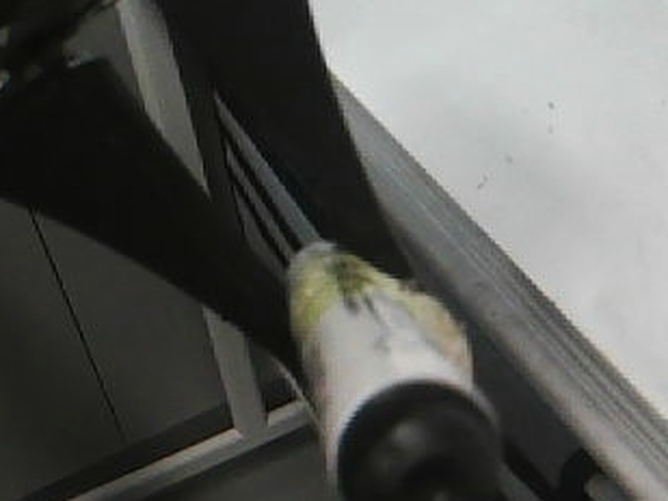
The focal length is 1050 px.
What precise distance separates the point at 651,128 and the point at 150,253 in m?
0.154

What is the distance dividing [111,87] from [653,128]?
0.160 m

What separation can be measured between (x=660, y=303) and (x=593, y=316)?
0.021 m

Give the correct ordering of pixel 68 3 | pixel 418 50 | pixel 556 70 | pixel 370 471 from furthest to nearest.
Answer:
pixel 418 50, pixel 556 70, pixel 68 3, pixel 370 471

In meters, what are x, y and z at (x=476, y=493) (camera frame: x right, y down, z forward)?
(0.015, 0.026, 0.110)

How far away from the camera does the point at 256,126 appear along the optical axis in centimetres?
17.5

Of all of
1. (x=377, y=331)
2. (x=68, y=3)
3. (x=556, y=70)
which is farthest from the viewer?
(x=556, y=70)

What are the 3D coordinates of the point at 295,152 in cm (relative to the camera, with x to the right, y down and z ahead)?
(-0.6, -1.6, 17.5)

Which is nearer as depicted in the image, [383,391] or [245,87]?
[383,391]

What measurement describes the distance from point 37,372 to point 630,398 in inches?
37.31

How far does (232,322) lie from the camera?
7.70 inches

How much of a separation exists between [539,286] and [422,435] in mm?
196

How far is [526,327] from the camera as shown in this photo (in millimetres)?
294

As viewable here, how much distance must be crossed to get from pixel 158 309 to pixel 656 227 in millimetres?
913

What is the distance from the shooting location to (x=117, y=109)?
17.9 cm

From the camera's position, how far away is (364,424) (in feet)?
0.366

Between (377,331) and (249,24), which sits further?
(249,24)

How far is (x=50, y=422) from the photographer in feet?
3.891

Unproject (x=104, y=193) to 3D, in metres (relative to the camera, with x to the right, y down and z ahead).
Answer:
(-0.039, -0.010, 0.183)

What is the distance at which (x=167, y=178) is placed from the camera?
18.4cm

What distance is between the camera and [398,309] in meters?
0.146

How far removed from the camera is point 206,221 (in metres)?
0.188

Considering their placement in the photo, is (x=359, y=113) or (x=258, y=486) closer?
(x=359, y=113)
